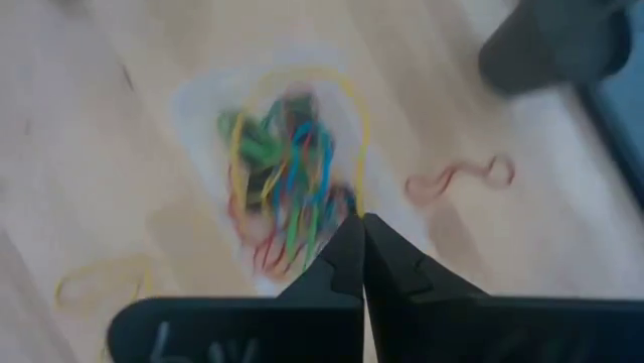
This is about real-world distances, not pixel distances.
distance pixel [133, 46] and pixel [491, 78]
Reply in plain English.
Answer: In the real scene, pixel [133, 46] and pixel [491, 78] are separated by 38.2 centimetres, point to point.
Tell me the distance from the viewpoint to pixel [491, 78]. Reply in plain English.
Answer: Seen from the camera, pixel [491, 78] lies at a depth of 38.0 centimetres.
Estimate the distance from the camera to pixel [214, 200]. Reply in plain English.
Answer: Relative to the camera, pixel [214, 200] sits at a depth of 30.2 centimetres.
